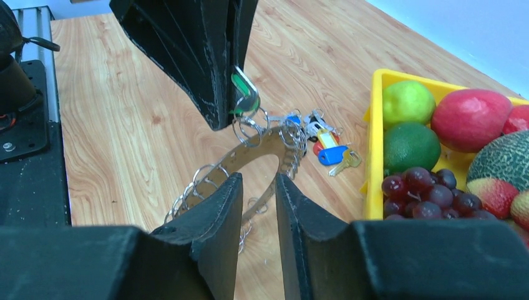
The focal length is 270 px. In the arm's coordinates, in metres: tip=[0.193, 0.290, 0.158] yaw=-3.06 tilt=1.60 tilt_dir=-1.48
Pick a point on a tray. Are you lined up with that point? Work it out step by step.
Tray: pixel (386, 76)
Going straight down, the gripper lands at: (243, 266)
Error right in the image ≈ 0.186 m
Error up in the image ≈ 0.242 m
Image right, in the arm's axes = (cos(yaw), sin(yaw)) = (cos(-3.06), sin(-3.06)) = (-0.997, -0.082)
Image up, in the arm's axes = (-sin(yaw), cos(yaw)) = (0.082, -0.997)
Move = error right × image right + error up × image up = 0.186 × (-0.997, -0.082) + 0.242 × (0.082, -0.997) = (-0.166, -0.257) m
Goal = tip + move = (0.193, 0.290) + (-0.166, -0.257) = (0.027, 0.033) m
Distance to move = √((-0.166)² + (-0.257)²) = 0.306 m
Lined up (within 0.02 m)? 0.306 ≥ 0.02, so no
